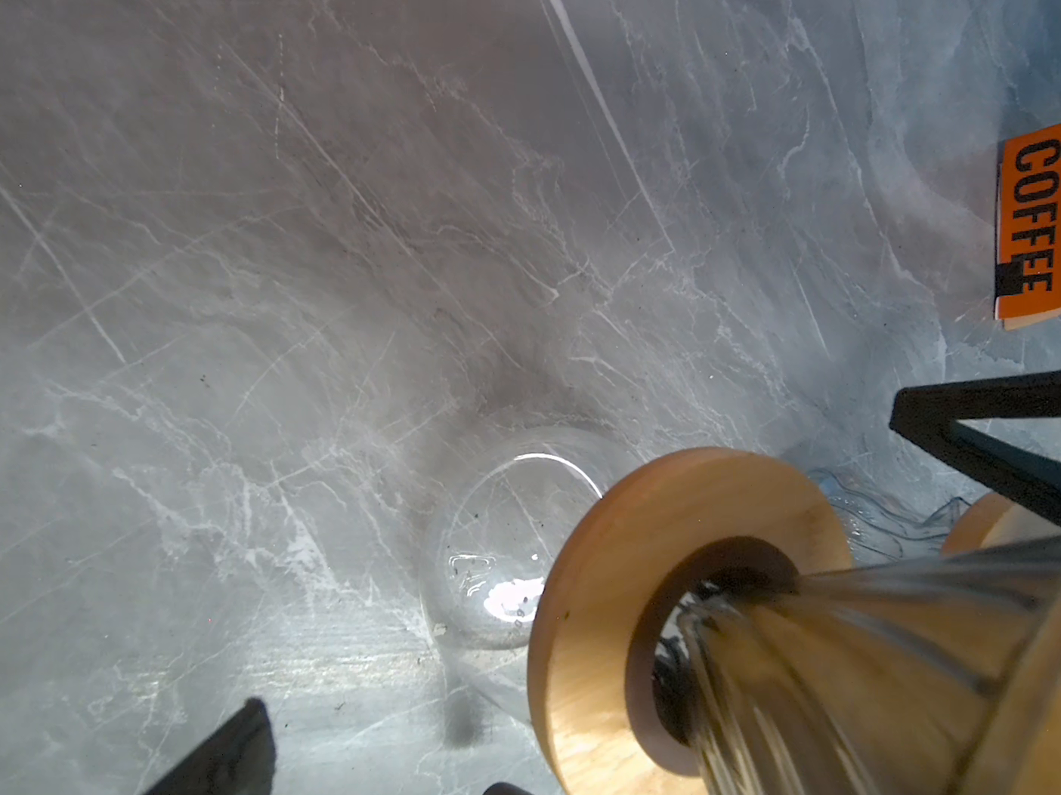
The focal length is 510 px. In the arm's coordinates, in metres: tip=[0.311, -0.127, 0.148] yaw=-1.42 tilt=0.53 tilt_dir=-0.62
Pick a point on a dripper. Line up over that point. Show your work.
Dripper: pixel (591, 596)
Going straight down, the gripper lands at: (395, 537)
Offset right in the picture ≈ 0.024 m
Offset up in the picture ≈ 0.016 m, after correcting for the viewing angle (in raw pixels, the point is below the landing spot)
Picture right, in the arm's axes = (cos(yaw), sin(yaw)) = (cos(-1.42), sin(-1.42)) = (0.150, -0.989)
Picture up, in the arm's axes = (-sin(yaw), cos(yaw)) = (0.989, 0.150)
Move = offset right × picture right + offset up × picture up = 0.024 × (0.150, -0.989) + 0.016 × (0.989, 0.150) = (0.019, -0.021) m
Target = tip + move = (0.311, -0.127) + (0.019, -0.021) = (0.330, -0.148) m
Length of the move = √(0.019² + (-0.021)²) = 0.028 m
Lined up already (within 0.02 m)? 0.028 ≥ 0.02, so no
